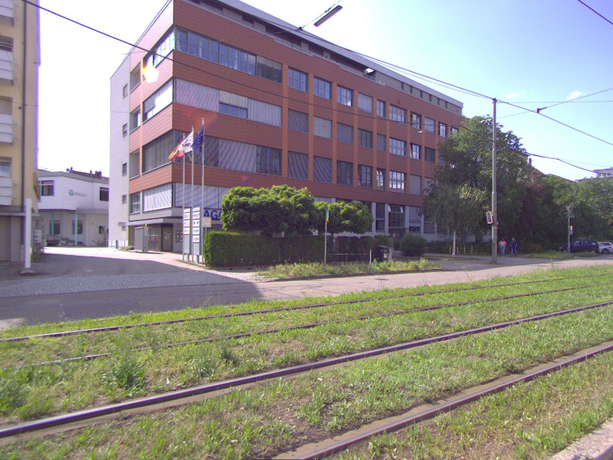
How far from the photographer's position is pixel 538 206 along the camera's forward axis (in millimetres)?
44972

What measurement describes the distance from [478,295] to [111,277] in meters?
11.9

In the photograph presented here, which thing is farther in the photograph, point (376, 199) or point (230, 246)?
point (376, 199)

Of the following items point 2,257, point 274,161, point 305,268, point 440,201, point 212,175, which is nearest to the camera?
point 305,268

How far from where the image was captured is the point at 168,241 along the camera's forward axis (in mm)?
32111

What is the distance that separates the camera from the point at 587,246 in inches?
1753

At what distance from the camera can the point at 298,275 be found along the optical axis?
51.1 ft

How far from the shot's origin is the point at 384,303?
8121 mm

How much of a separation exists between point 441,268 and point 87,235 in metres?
57.5

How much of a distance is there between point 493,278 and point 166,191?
1040 inches

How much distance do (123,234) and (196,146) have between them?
26910 millimetres

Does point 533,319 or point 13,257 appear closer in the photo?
point 533,319

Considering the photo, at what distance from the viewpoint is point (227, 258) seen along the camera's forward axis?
18.0 metres

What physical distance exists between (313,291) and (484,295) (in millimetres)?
4368

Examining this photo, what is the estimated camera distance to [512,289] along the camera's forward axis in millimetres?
10736

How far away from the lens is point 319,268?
16.7 meters

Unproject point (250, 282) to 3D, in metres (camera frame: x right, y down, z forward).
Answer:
(-1.93, 1.72, 12.74)

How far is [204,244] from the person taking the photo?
58.4 ft

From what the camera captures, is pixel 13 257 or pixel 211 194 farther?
pixel 211 194

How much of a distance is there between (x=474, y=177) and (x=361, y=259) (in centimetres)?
2476

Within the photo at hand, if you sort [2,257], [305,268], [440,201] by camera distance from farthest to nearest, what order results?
1. [440,201]
2. [2,257]
3. [305,268]

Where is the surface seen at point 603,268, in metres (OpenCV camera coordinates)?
(12.89, 1.61, 17.02)

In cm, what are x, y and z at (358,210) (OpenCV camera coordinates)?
(294, -106, 2180)
